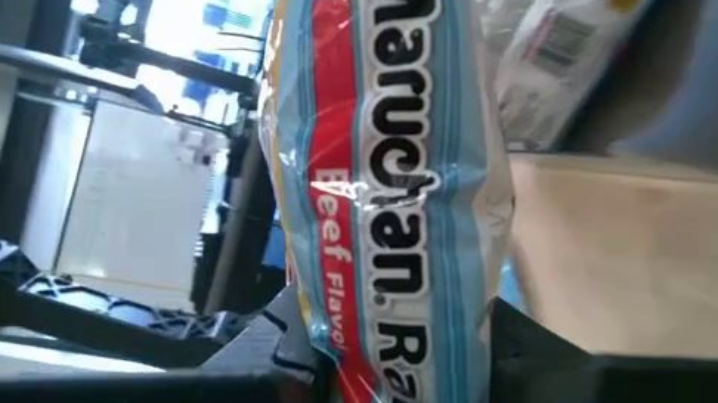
Range to the packet at (387, 177)? I need it in cm. Just the number. 5.7
Estimate the camera's range to pixel (95, 318). I need it in cm. Just the number. 40.7
Please tell me the depth of pixel (14, 98) as seen from the camera. I need it in cm. Just the number. 272.3
Tell me if pixel (274, 335) is farther away than pixel (585, 18). No.
Straight-line distance, the packet at (387, 177) to pixel (560, 127)? I need it in cm. Just the number. 24.8
Camera distance of pixel (560, 127)? I need it in cm. Just the number. 27.6
Say the depth of pixel (180, 11). I need it in cm. Just the number. 306.7
Estimate the distance from the camera to pixel (37, 253). I need it in cm. Just the number. 283.6
